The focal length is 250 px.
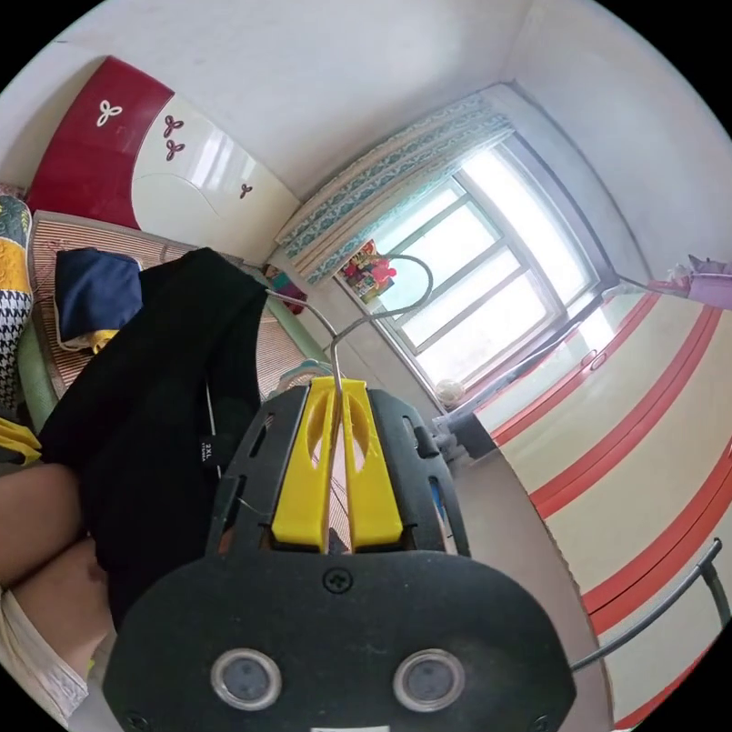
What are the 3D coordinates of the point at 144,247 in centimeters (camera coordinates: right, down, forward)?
(-122.9, -70.2, 101.1)

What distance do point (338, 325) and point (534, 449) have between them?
2.016m

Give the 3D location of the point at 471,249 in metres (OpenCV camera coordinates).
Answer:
(1.204, -1.328, 2.622)

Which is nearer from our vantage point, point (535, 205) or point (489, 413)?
point (489, 413)

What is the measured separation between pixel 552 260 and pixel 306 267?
2.821 meters

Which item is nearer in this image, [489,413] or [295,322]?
[489,413]

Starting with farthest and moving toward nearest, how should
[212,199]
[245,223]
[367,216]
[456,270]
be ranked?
1. [456,270]
2. [367,216]
3. [245,223]
4. [212,199]

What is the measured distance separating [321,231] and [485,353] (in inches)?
87.50

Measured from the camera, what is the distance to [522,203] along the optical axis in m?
2.380

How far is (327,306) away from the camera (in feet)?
8.388

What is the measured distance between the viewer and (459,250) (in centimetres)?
263.5

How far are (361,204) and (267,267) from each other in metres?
1.167

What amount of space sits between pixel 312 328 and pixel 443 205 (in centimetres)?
205.7

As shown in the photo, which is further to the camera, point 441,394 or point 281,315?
point 441,394

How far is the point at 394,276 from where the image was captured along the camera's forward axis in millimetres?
2752

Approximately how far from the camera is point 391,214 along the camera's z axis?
2331mm

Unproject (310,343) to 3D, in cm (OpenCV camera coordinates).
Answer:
(-53.9, -22.8, 244.2)

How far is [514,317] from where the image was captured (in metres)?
2.686

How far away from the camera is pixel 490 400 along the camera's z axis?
6.901 ft

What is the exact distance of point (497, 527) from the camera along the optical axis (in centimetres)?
162.0

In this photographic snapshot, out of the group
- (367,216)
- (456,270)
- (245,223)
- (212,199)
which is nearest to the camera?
(212,199)

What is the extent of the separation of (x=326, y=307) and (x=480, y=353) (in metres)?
1.821

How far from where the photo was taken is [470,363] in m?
2.897
